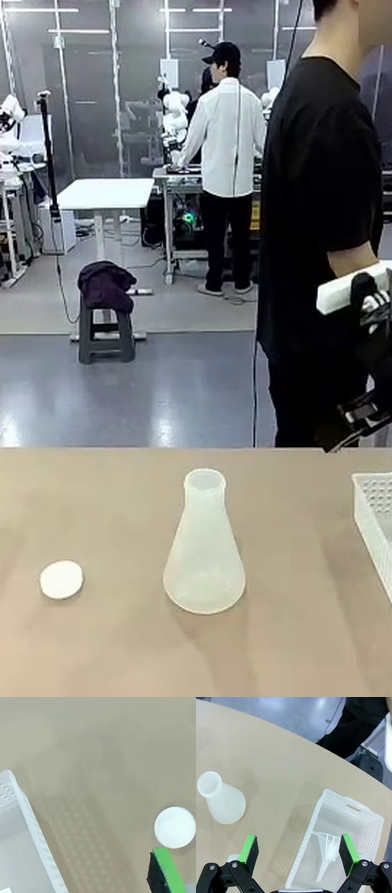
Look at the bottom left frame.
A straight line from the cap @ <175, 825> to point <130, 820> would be 0.06 m long.
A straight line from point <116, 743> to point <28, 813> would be 0.17 m long.
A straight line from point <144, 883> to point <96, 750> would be 0.20 m long.
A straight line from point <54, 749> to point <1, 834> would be 0.15 m long.
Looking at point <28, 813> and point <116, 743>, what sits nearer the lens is point <28, 813>.
